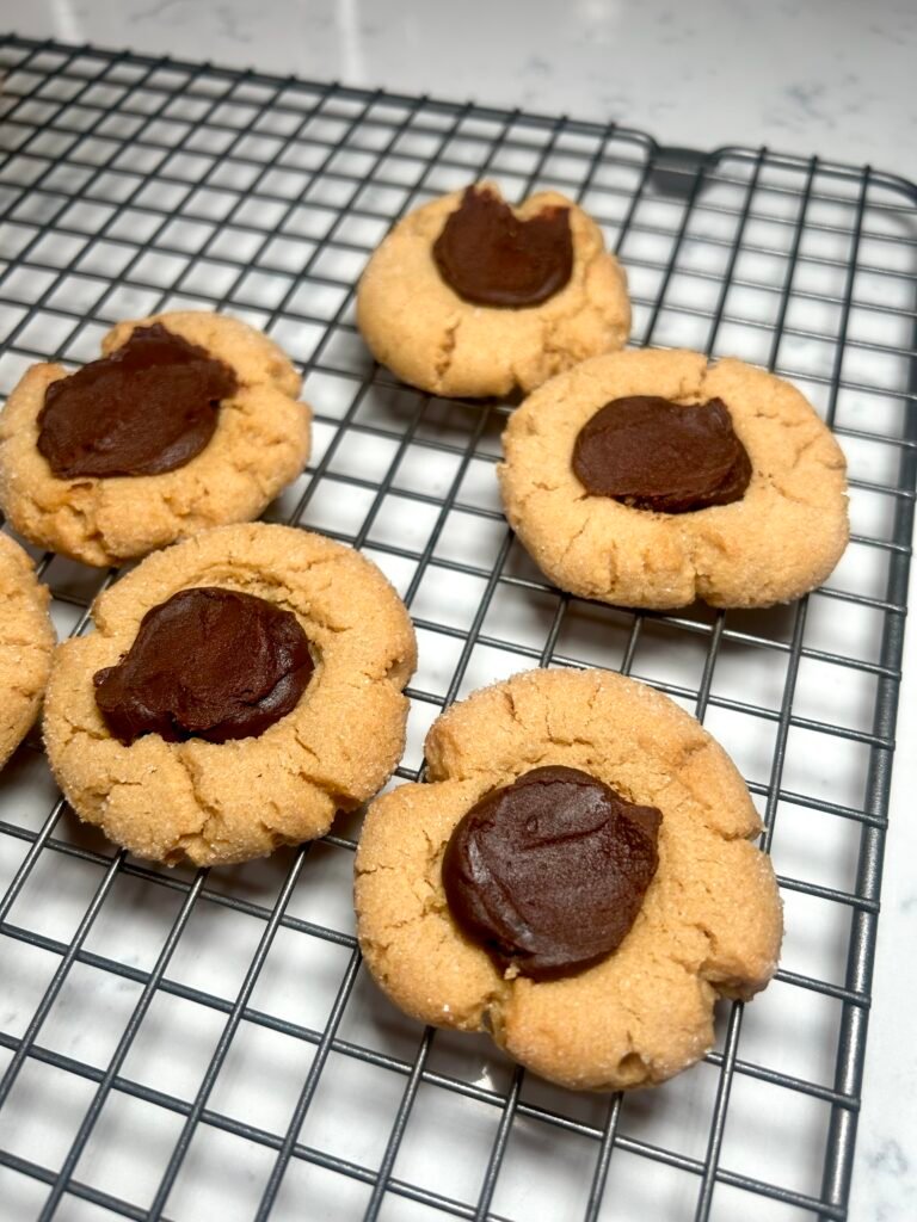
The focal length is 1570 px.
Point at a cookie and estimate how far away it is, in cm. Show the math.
Position in the image: (565, 880)
Edge pixels: (404, 784), (745, 998)
Apparent size = √((745 − 404)² + (998 − 784)²) = 403 px
Real size ≈ 6.0 cm
Distance = focal length × real size ÷ apparent size = 1570 × 6.0 ÷ 403 = 23.4 cm
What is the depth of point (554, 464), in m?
0.283
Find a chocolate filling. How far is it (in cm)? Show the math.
Position in the image: (205, 668)
Edge pixels: (96, 701), (306, 642)
Apparent size = √((306 − 96)² + (701 − 642)²) = 218 px
Real size ≈ 3.5 cm
Distance = focal length × real size ÷ apparent size = 1570 × 3.5 ÷ 218 = 25.2 cm
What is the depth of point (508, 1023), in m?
0.228
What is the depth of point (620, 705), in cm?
25.1
